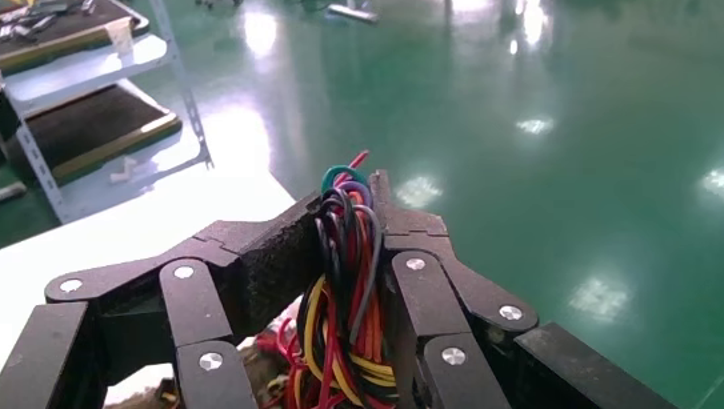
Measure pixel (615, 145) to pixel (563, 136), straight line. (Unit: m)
0.19m
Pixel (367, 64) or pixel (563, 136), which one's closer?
pixel (563, 136)
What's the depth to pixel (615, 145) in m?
2.27m
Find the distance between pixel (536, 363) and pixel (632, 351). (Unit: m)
1.65m
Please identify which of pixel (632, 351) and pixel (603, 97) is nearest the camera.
pixel (632, 351)
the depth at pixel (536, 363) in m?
0.09m
